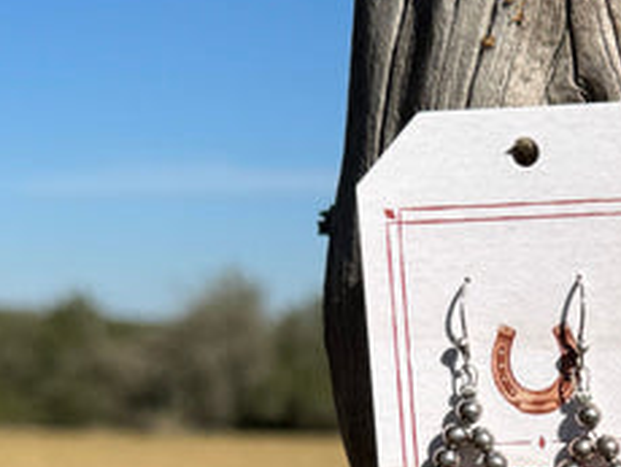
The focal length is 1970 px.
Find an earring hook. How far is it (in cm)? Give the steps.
Location: (460, 336)
Edge pixels: (463, 282), (463, 384)
Apparent size = 384 - 282 = 102 px
Actual size ~ 1.6 cm
Distance = focal length * actual size / apparent size = 1970 * 1.6 / 102 = 30.9 cm
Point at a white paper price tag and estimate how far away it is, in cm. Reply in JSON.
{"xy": [514, 344], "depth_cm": 30.1}
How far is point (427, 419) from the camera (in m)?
0.304
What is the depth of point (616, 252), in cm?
29.8
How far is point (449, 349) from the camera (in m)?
0.301
